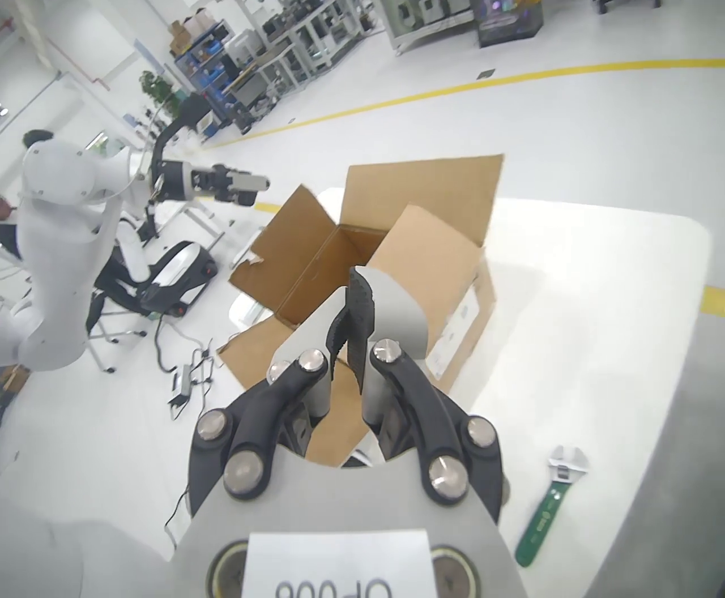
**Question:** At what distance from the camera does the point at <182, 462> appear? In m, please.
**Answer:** It's about 1.46 m away.

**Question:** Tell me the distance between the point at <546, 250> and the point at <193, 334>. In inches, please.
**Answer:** Around 93 in, point to point.

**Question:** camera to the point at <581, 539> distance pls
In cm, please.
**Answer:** The depth is 28 cm.

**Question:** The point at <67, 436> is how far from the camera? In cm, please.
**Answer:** 215 cm, roughly.

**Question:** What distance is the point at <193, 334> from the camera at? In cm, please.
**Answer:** Somewhere near 213 cm.

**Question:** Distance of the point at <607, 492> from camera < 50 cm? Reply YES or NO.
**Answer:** YES

